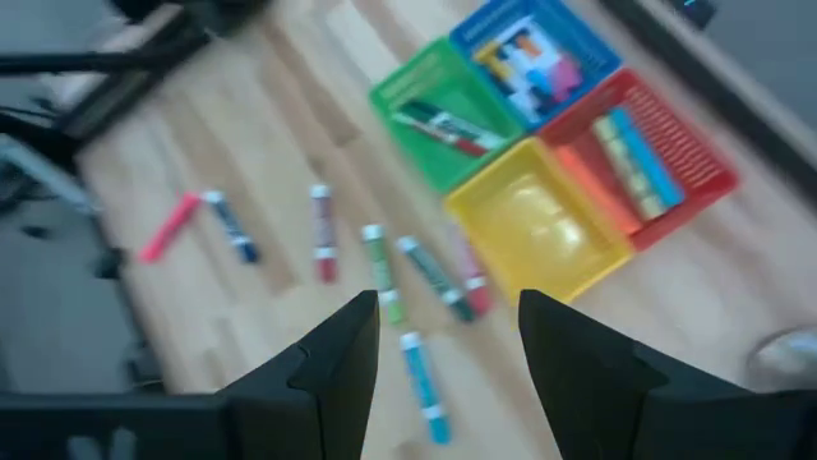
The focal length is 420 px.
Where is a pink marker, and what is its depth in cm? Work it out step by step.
Pixel: (151, 253)
Opposite edges: (144, 262), (196, 194)
Apparent span = √((196 - 144)² + (262 - 194)²) = 86 px
Real span ≈ 12.2 cm
Depth = focal length × real span / apparent span = 420 × 12.2 / 86 = 59.6 cm
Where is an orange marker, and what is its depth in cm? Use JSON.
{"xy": [575, 164], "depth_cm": 45.4}
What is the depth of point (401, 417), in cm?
45.8
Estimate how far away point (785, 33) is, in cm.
50.5
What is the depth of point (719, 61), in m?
0.466
